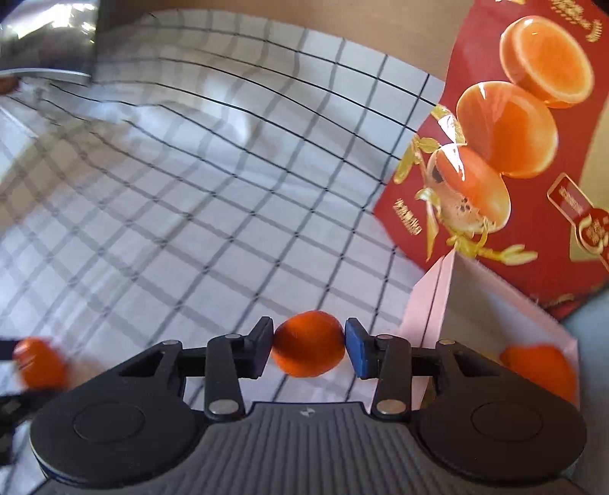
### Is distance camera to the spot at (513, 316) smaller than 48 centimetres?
Yep

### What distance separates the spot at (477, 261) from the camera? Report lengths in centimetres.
22 centimetres, roughly.

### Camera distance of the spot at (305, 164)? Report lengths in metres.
I'd estimate 0.29 metres.

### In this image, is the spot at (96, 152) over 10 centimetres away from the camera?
Yep

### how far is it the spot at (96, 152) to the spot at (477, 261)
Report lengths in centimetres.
Estimated: 43 centimetres.

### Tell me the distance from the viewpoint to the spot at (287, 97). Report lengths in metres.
The depth is 0.28 metres.

